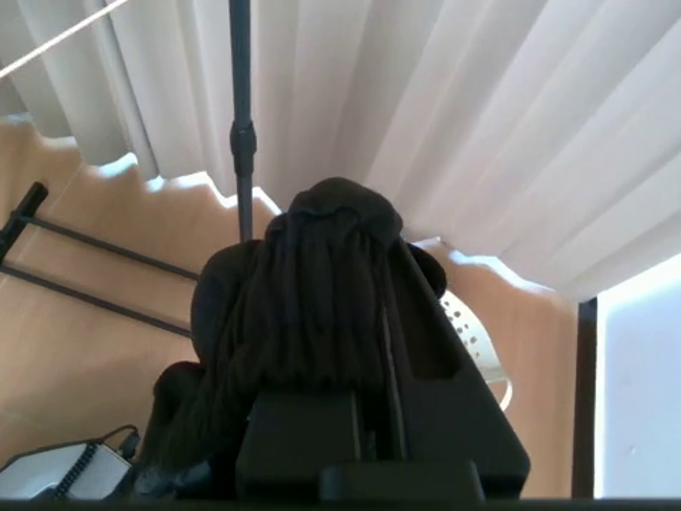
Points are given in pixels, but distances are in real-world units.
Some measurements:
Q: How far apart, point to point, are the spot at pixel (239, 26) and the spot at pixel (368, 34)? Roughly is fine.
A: 57 cm
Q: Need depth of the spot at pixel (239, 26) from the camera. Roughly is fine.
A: 44 cm
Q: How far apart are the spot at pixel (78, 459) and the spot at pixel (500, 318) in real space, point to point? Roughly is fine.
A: 121 cm
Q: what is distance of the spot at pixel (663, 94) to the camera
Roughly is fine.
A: 85 cm
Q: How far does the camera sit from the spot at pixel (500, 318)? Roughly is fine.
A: 149 cm
